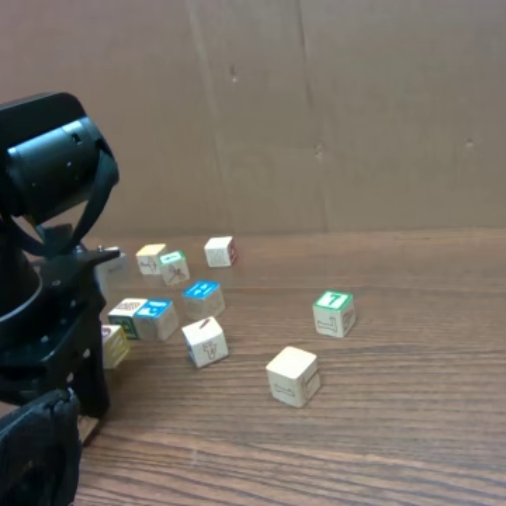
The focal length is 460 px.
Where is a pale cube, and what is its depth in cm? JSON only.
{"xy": [291, 370], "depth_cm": 34.5}
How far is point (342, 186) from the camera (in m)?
0.622
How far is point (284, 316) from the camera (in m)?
0.468
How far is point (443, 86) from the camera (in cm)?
53.6
